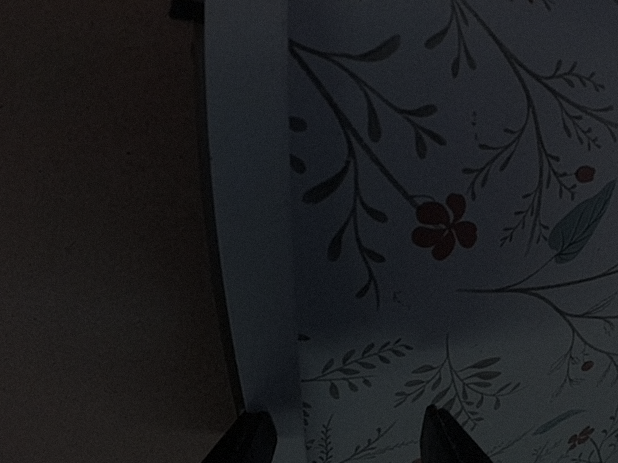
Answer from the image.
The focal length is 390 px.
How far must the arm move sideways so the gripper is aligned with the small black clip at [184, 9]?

left 3.3cm

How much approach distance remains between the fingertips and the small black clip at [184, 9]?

1.7cm

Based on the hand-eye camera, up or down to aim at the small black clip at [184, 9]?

up

